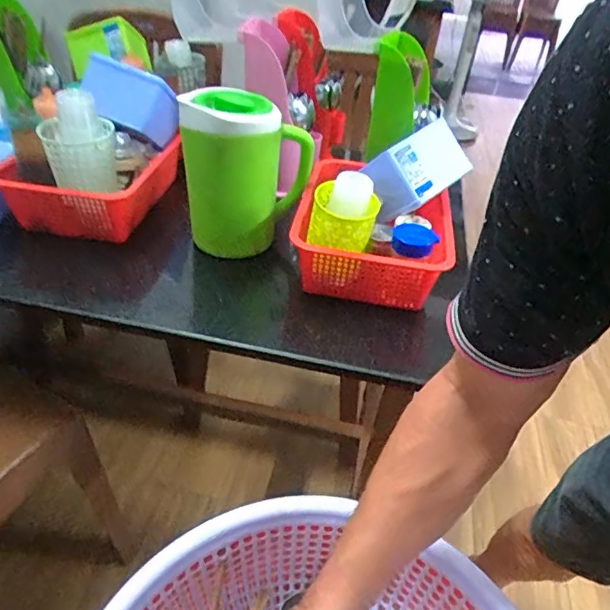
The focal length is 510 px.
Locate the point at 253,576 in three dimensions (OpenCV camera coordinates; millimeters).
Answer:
(-58, 303, 572)

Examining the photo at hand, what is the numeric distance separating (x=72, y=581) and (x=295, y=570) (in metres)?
0.69

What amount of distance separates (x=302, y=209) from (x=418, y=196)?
161 millimetres

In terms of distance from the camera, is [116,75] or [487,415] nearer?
[487,415]

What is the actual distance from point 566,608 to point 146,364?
1.01 meters

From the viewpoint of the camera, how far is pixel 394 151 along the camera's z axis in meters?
0.69

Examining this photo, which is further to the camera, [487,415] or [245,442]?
[245,442]

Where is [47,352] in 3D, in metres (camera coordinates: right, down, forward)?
(-0.529, 0.097, 1.052)

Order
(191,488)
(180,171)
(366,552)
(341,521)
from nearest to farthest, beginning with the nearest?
(366,552) → (341,521) → (180,171) → (191,488)

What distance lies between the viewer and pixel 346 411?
1.18 metres

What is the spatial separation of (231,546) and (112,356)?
667 millimetres

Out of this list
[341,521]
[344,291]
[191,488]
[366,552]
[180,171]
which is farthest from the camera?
[191,488]

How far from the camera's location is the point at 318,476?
1306 millimetres

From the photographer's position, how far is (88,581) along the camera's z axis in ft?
3.51

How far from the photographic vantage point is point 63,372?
3.495ft

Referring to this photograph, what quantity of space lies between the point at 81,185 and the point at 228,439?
2.382ft

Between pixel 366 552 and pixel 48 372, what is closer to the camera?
pixel 366 552

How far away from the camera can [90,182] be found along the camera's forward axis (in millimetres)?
763

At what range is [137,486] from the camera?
3.857 ft

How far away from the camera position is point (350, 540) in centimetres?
41.2

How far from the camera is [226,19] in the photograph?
1.02 metres

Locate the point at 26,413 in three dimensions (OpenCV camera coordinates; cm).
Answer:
(-55.9, 21.8, 102.7)

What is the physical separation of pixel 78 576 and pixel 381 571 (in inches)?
36.06
